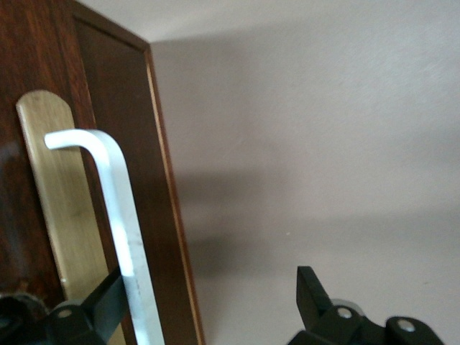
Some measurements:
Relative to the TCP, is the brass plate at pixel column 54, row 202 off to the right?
No.
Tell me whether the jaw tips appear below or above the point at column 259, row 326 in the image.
Above.
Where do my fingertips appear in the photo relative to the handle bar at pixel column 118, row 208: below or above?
Below.
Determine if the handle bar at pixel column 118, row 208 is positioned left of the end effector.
Yes.
